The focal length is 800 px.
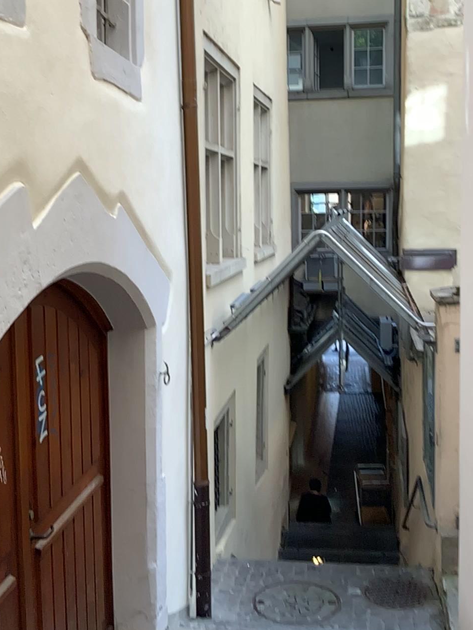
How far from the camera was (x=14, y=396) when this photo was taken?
10.5ft

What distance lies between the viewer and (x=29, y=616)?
136 inches

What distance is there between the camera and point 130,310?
4149 mm

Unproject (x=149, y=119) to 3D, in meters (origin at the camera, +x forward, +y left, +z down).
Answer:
(4.35, 0.48, -1.07)

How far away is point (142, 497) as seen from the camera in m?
4.53

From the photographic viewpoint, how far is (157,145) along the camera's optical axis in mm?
4538

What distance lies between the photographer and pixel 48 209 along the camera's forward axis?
2.83m

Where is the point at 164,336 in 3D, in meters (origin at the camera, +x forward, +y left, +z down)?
(4.56, 0.41, 0.12)

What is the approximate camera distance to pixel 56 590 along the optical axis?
3.76 metres

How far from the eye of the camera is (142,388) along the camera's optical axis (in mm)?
4445

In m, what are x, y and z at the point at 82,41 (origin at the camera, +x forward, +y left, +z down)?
(3.09, 0.61, -1.07)

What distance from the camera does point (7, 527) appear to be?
3188 mm
